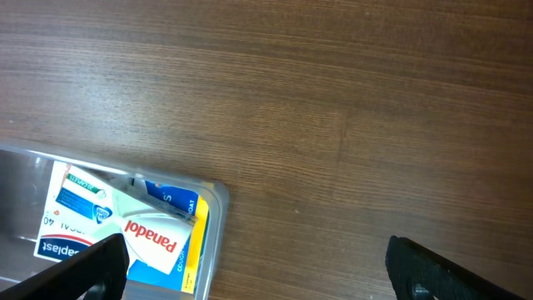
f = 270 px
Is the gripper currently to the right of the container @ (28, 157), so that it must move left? Yes
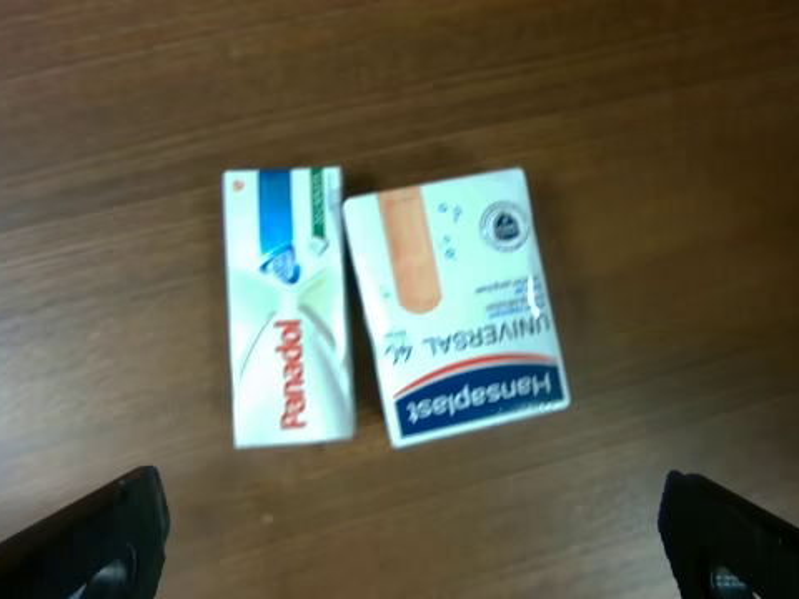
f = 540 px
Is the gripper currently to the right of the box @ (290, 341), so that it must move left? Yes
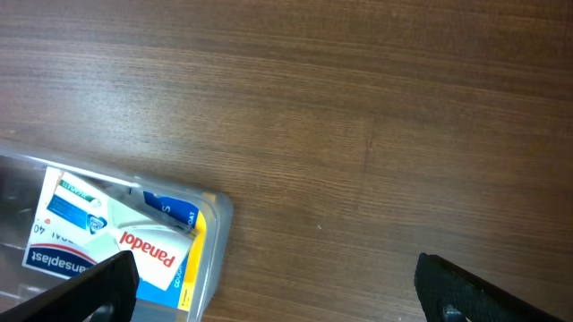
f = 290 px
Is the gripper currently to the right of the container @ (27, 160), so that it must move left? Yes
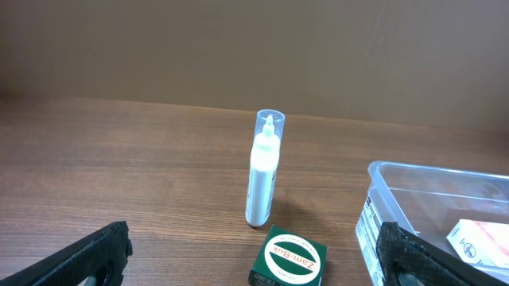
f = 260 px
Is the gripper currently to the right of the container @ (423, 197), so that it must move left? No
